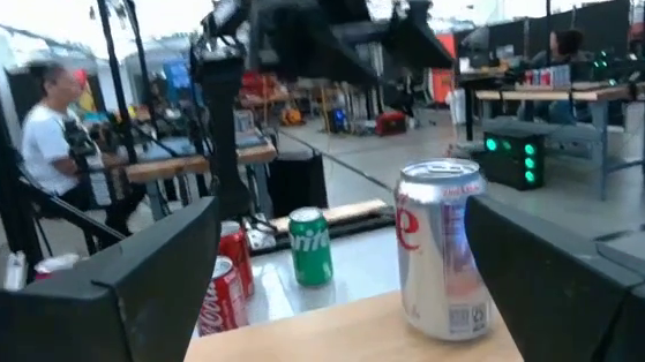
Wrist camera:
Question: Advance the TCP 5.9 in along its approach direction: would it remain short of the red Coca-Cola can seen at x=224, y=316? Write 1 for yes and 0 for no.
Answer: 1

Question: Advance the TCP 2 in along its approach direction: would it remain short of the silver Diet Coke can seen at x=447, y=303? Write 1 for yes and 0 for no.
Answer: 1

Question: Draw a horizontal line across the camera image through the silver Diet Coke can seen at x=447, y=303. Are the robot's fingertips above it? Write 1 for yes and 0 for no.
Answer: 1

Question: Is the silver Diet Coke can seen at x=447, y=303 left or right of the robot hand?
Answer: right

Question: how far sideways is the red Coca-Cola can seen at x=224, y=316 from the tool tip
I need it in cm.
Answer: left by 12.0

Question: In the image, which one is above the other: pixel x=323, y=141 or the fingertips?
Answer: pixel x=323, y=141

